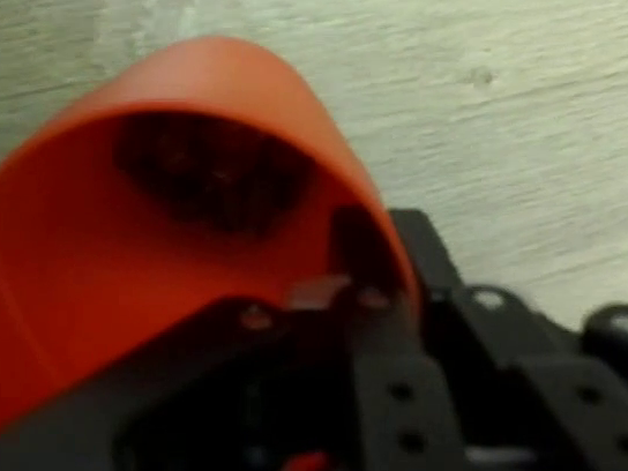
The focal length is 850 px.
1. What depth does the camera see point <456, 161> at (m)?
Estimated at 0.304 m.
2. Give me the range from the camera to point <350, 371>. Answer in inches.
The camera is 4.1 in from point <350, 371>.
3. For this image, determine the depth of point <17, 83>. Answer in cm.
Around 25.4 cm.
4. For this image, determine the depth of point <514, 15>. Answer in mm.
Depth: 290 mm.
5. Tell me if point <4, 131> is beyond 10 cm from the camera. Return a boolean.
True
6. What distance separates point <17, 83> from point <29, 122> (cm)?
About 1.3 cm apart.
